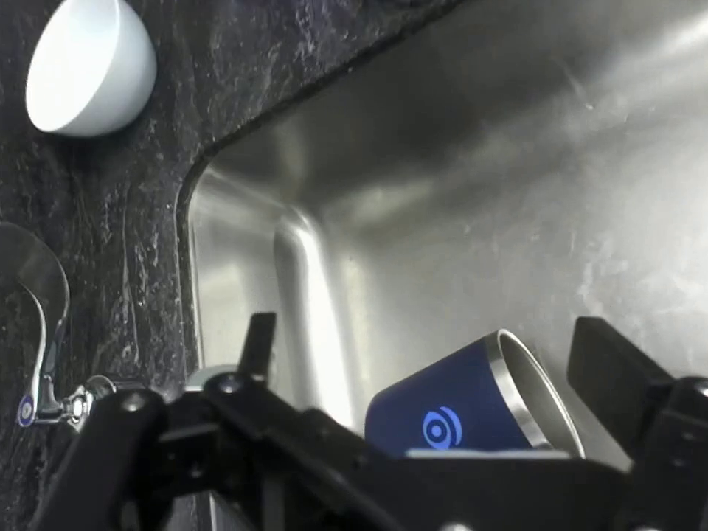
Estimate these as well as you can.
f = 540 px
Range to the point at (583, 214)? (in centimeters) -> 33.8
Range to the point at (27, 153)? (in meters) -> 0.494
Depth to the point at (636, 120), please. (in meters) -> 0.328
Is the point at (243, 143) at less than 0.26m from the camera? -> no
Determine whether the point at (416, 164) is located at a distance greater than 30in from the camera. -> no
